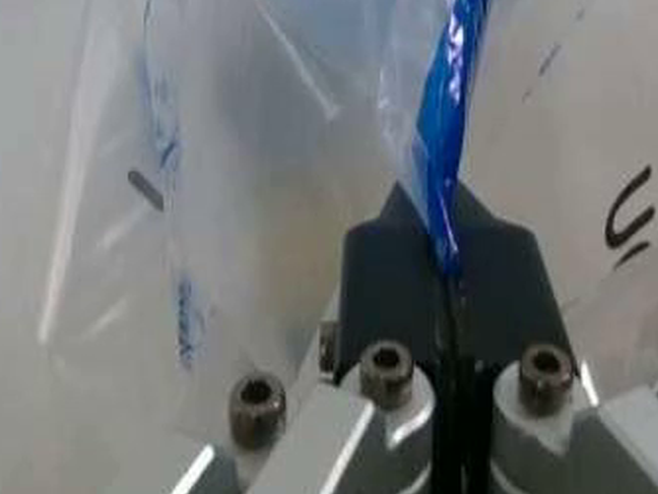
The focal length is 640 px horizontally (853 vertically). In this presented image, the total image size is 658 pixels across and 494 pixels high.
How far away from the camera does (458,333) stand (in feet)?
0.33

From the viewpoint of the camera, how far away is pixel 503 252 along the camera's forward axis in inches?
4.48

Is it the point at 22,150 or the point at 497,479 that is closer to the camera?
the point at 497,479

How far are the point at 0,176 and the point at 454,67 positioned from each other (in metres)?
0.23

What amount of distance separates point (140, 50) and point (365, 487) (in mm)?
243

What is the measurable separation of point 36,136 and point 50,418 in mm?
109

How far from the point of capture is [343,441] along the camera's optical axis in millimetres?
76

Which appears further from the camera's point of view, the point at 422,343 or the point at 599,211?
the point at 599,211

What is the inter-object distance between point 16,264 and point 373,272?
23.7cm

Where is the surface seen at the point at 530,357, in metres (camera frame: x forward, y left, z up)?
(0.091, -0.029, -0.012)

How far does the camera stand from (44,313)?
310 millimetres

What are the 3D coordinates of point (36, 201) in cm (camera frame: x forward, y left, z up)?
(29.2, 12.9, 1.5)

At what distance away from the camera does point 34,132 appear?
282 mm

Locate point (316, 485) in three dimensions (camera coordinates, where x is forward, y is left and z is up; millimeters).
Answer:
(72, 1, -20)

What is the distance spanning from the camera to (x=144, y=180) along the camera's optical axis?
309 mm

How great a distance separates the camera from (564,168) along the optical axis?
1.379 feet

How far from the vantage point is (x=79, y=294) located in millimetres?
313

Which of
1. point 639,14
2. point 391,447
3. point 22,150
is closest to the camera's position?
point 391,447

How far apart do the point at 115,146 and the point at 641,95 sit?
342 millimetres

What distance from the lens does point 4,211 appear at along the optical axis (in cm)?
28.8

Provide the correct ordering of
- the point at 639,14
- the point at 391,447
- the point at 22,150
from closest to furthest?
the point at 391,447 < the point at 22,150 < the point at 639,14
